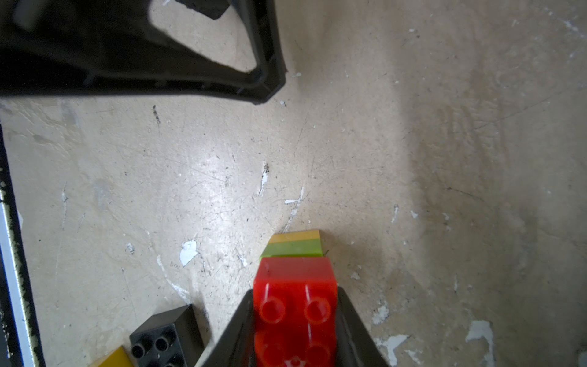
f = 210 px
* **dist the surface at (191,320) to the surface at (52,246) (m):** 0.118
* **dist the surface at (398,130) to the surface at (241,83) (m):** 0.105
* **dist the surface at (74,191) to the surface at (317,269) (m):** 0.184
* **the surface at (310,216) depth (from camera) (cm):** 13.9
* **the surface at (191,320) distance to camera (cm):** 14.2
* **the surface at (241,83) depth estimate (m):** 0.078
